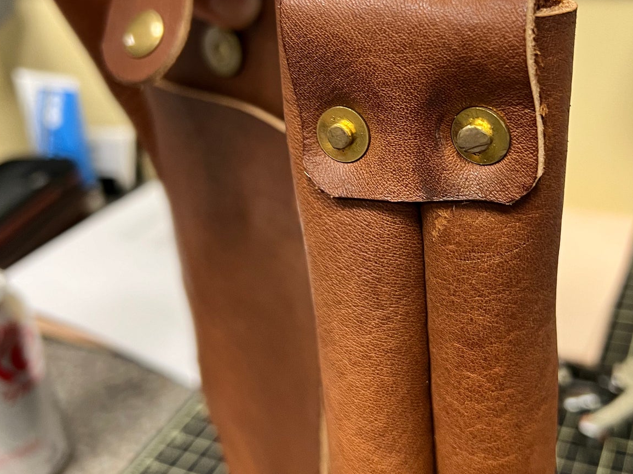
camera range to the leather flap at 415,80 (millimeters) ... 271
